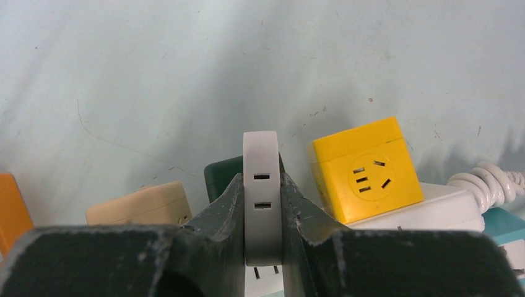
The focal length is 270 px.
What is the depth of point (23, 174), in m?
0.283
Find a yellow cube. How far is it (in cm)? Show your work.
Position in the image: (367, 182)
Endpoints: (351, 129), (377, 214)
Apparent size = sqrt((377 - 351)^2 + (214 - 129)^2) = 89 px
Real size: about 5.6 cm
Distance = focal length * real size / apparent size = 270 * 5.6 / 89 = 17.0 cm
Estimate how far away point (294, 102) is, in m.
0.272
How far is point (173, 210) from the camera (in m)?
0.190
